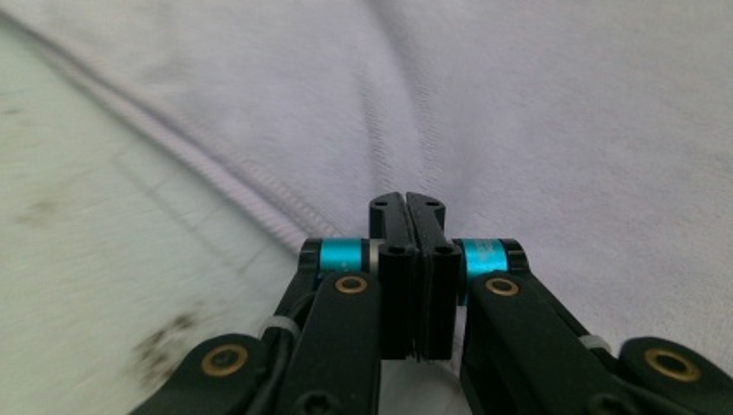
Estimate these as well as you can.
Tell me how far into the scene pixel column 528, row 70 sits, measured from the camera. It's roughly 15.8 cm from the lens.
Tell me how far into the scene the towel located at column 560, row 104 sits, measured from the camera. It's roughly 14.9 cm from the lens.
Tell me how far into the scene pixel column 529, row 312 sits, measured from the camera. It's roughly 6.5 cm from the lens.
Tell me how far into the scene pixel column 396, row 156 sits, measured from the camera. It's roughly 13.8 cm from the lens.
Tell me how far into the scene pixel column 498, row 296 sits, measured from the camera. It's roughly 6.9 cm from the lens.
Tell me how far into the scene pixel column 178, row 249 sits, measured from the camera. It's roughly 12.2 cm from the lens.
